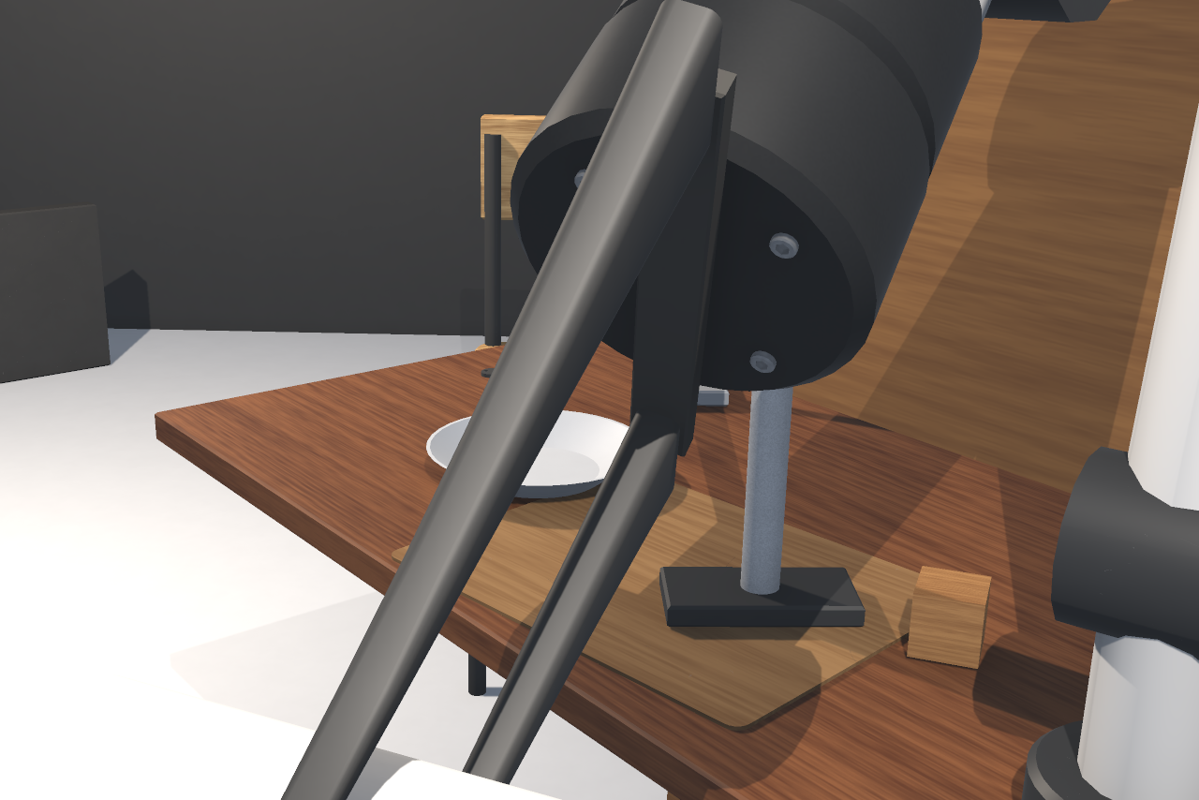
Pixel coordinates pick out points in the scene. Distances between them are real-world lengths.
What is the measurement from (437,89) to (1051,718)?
133.73 inches

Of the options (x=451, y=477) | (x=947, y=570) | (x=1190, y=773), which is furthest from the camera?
(x=947, y=570)

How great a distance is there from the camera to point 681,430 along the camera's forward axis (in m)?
0.29

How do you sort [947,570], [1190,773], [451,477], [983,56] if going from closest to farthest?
[451,477]
[1190,773]
[947,570]
[983,56]

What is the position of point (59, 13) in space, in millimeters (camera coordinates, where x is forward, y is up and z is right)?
(3899, 1057, -1477)

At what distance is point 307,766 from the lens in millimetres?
166

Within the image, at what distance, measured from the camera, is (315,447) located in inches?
47.55

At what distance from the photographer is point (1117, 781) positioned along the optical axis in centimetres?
67.4

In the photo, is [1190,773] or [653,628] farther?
[653,628]

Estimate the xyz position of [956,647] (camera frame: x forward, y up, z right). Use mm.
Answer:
(863, -150, 216)

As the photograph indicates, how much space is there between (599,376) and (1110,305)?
482mm

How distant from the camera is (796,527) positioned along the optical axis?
106.7 centimetres

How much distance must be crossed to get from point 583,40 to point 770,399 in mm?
3211

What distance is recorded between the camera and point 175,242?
13.452ft

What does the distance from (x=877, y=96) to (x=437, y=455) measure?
0.90 m

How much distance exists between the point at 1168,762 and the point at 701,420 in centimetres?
67.8

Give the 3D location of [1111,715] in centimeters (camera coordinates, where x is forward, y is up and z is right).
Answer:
(67.0, -14.8, 24.0)

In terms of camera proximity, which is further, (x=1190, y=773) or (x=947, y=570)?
(x=947, y=570)

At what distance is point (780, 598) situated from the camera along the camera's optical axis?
914 mm

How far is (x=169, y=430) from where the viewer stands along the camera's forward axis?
126.4 cm

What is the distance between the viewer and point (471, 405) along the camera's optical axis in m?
1.32

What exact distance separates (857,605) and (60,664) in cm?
175.8
